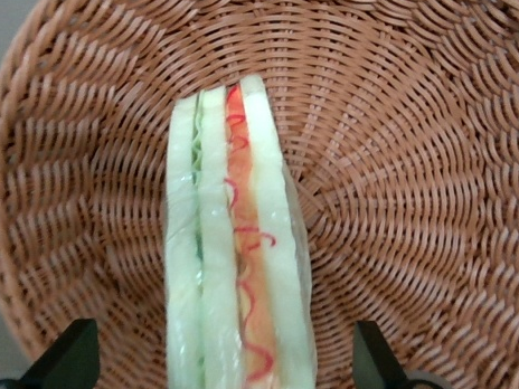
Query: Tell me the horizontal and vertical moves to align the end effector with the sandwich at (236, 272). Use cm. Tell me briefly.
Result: Translate 0.3 centimeters right and 2.4 centimeters up.
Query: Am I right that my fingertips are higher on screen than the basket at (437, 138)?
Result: No.
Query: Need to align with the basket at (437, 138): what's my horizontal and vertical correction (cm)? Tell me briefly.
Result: You'd go 10.5 centimeters right and 6.7 centimeters up.
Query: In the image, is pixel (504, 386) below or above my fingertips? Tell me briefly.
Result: In the image, pixel (504, 386) is below the fingertips.
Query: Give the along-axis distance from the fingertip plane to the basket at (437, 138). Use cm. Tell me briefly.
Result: 7.5 centimeters or so.
